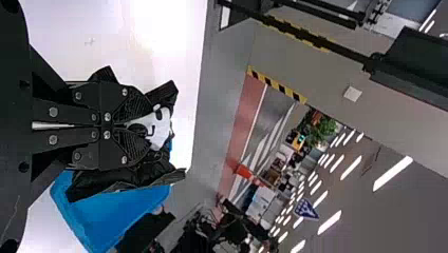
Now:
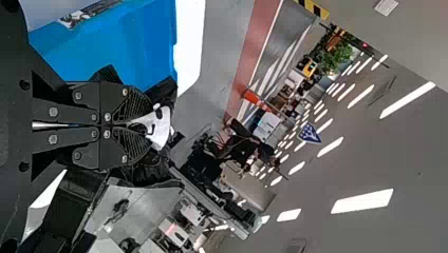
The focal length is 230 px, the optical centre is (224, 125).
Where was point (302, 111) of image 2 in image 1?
[297, 183]
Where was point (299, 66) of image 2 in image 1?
[288, 140]
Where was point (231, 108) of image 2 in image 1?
[224, 184]
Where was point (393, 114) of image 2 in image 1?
[385, 186]
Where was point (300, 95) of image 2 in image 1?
[293, 167]
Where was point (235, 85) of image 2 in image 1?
[227, 162]
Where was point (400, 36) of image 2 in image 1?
[371, 117]
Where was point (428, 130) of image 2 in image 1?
[422, 202]
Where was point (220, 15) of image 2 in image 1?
[211, 102]
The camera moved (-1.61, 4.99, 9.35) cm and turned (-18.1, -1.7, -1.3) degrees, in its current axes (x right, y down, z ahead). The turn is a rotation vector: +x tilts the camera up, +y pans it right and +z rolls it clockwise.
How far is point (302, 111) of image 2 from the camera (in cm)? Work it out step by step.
In image 1: (297, 183)
Lens distortion: small
With the camera's turn undone = (297, 183) rotated by (18.1, 1.7, 1.3) degrees = (302, 111)
Shift in x = 302 - 302 = 0 px, too small to triangulate
Depth by eye ≈ 1013.6 cm
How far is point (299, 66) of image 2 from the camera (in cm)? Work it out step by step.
In image 1: (288, 140)
Lens distortion: small
With the camera's turn undone = (288, 140) rotated by (18.1, 1.7, 1.3) degrees = (298, 68)
Shift in y = 68 - 66 = 2 px, too small to triangulate
Depth by eye ≈ 931.6 cm
